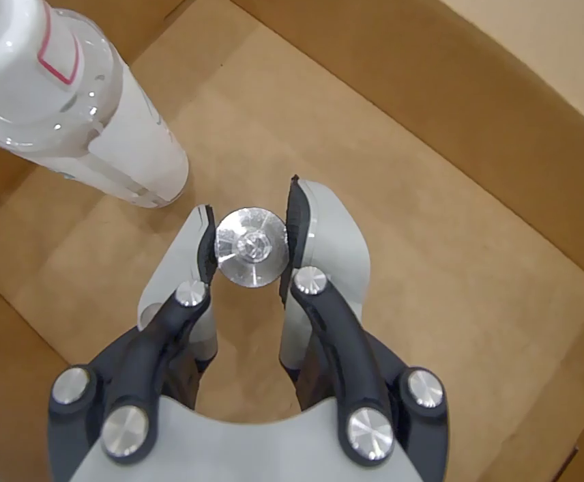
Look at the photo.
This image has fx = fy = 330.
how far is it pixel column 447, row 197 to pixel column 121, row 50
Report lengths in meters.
0.187 m
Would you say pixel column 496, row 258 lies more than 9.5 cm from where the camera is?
Yes
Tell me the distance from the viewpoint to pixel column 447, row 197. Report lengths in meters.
0.172 m
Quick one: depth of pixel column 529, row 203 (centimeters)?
16.1 cm
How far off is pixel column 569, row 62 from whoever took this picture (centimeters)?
11.6 cm
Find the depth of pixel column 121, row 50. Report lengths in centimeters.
15.2 cm
